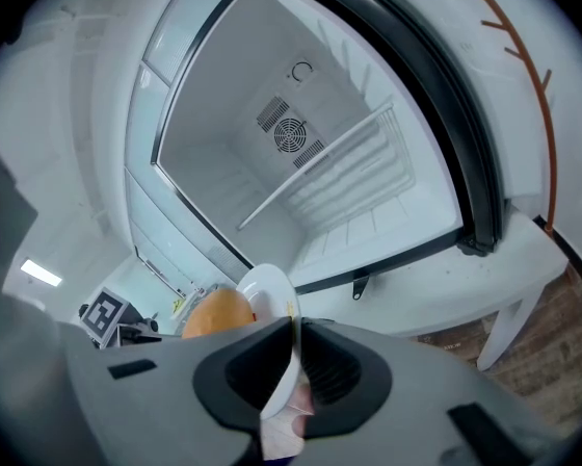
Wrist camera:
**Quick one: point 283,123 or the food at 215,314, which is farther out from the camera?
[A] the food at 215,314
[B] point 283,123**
B

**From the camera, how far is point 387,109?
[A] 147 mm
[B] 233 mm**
A

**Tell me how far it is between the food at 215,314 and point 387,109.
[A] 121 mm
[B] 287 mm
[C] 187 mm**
B

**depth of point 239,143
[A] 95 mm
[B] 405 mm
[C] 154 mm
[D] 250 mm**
B

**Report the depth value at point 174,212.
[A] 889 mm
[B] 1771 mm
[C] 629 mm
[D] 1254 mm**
D

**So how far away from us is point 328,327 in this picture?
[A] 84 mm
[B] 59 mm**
A

